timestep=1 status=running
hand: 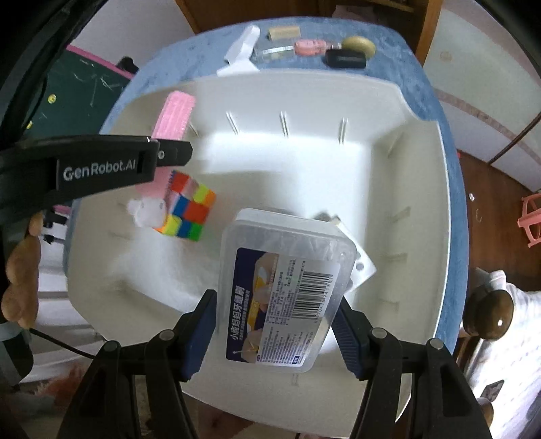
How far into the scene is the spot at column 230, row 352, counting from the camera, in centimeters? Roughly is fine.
Roughly 10 cm
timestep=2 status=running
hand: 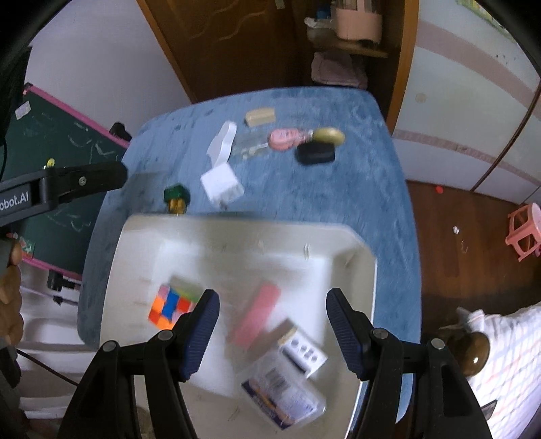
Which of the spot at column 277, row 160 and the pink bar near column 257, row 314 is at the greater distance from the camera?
The spot at column 277, row 160
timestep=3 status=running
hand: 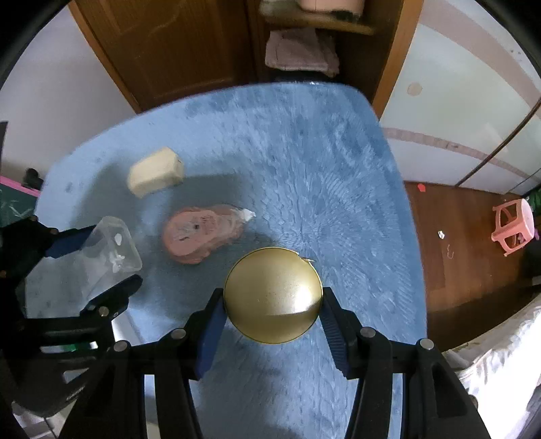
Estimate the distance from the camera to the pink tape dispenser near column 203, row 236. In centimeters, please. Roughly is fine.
Roughly 16 cm
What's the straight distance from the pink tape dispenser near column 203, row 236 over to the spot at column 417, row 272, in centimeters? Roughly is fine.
Roughly 19 cm
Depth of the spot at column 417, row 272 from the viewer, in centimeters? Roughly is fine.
Roughly 15 cm
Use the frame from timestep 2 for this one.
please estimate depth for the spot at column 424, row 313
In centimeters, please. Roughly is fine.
Roughly 75 cm
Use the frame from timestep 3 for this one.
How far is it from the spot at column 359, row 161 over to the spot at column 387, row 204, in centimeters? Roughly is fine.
Roughly 5 cm
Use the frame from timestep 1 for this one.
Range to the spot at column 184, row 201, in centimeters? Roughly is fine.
Roughly 16 cm
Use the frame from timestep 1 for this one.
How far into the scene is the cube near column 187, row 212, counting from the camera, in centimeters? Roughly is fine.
Roughly 17 cm
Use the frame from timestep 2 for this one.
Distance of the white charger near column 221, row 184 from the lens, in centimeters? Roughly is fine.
Roughly 30 cm
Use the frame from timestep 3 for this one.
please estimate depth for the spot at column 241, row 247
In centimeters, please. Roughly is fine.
Roughly 17 cm
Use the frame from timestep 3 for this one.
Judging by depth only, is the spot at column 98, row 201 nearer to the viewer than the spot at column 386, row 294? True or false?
False
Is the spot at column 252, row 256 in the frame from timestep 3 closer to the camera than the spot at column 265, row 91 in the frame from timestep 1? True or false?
True
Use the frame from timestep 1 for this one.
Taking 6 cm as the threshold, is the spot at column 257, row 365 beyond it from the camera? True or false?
True
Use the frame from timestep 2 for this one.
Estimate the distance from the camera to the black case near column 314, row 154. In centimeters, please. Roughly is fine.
Roughly 30 cm
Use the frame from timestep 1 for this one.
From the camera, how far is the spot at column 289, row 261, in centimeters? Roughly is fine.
Roughly 8 cm
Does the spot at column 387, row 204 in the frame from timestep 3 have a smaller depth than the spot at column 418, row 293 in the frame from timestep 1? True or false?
False
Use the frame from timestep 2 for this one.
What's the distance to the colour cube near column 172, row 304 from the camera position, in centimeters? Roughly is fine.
Roughly 22 cm
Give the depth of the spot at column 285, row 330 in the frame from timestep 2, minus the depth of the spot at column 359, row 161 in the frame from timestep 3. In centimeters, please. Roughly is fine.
6 cm
